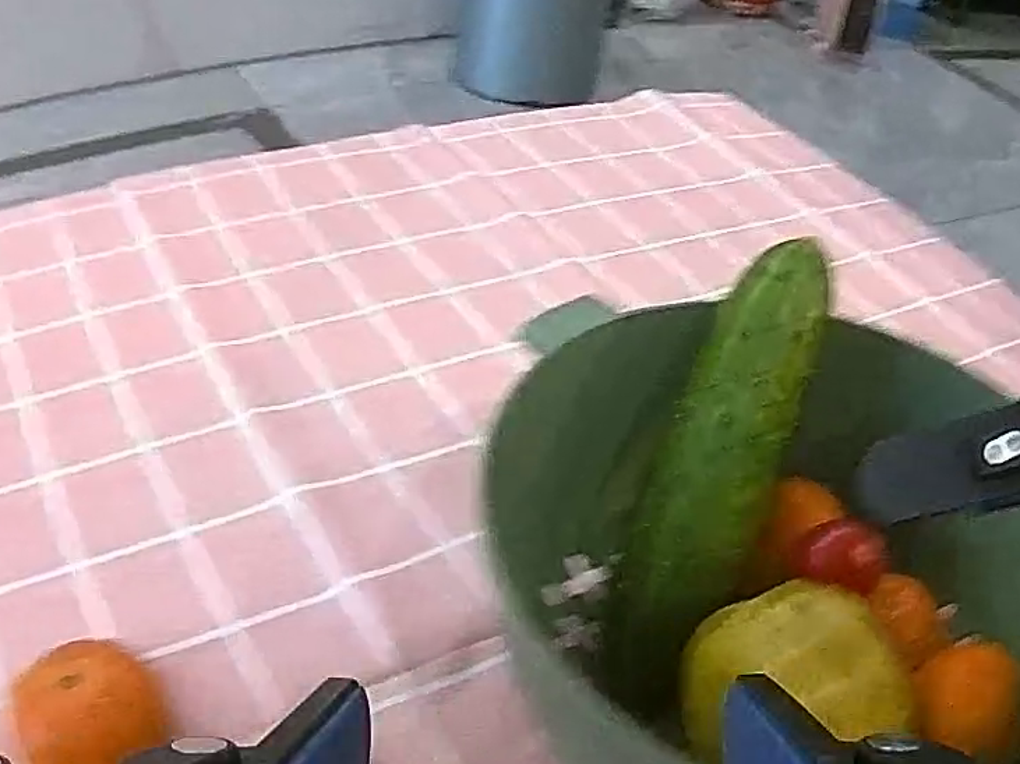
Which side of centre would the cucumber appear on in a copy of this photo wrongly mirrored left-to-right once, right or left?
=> left
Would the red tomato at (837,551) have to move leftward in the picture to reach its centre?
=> yes
